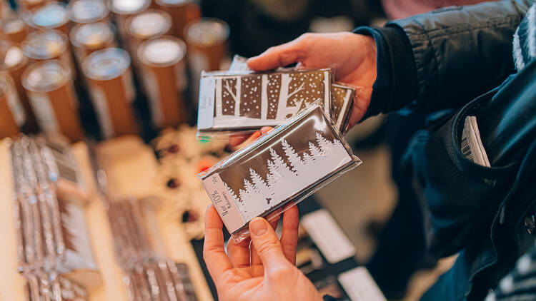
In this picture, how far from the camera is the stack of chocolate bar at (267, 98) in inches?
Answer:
18.6 inches
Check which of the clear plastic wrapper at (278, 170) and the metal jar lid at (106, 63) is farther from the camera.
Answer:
the metal jar lid
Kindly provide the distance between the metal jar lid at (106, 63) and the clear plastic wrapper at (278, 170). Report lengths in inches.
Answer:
11.3 inches
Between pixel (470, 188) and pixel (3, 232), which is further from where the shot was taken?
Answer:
pixel (3, 232)
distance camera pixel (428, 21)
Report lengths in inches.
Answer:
18.0 inches
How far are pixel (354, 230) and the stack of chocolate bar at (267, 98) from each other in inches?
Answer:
16.4 inches
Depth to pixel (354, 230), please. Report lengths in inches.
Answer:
32.8 inches
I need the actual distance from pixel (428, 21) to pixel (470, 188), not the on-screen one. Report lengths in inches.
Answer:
5.9 inches
